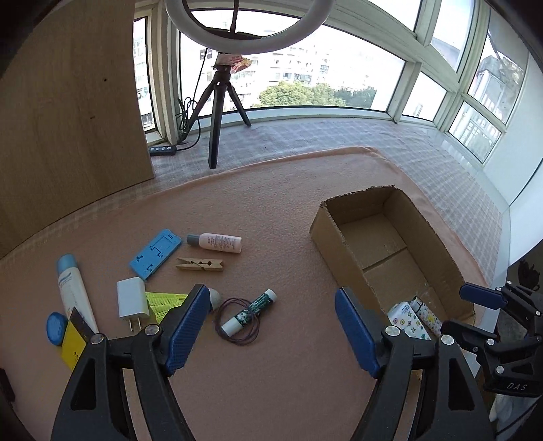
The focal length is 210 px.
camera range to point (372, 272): 27.2 centimetres
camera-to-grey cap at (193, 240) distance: 25.9 centimetres
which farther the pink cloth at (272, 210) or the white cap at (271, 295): the pink cloth
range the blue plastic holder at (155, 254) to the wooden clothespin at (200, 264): 6.9 centimetres
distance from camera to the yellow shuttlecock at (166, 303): 18.0 centimetres
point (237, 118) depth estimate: 47.6 centimetres
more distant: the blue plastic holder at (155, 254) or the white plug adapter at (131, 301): the blue plastic holder
